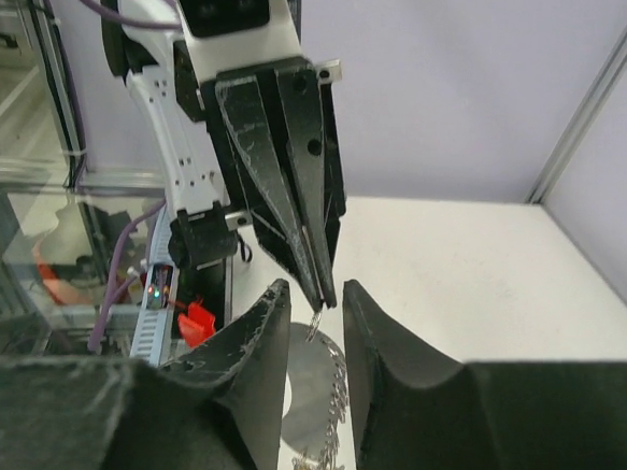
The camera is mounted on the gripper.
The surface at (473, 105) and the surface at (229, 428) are 902 mm apart.
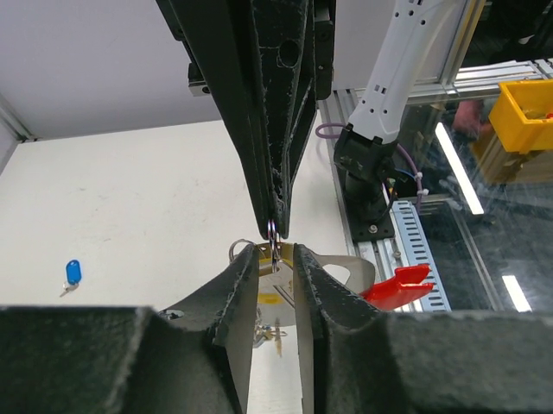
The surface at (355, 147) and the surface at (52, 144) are 687 mm apart.
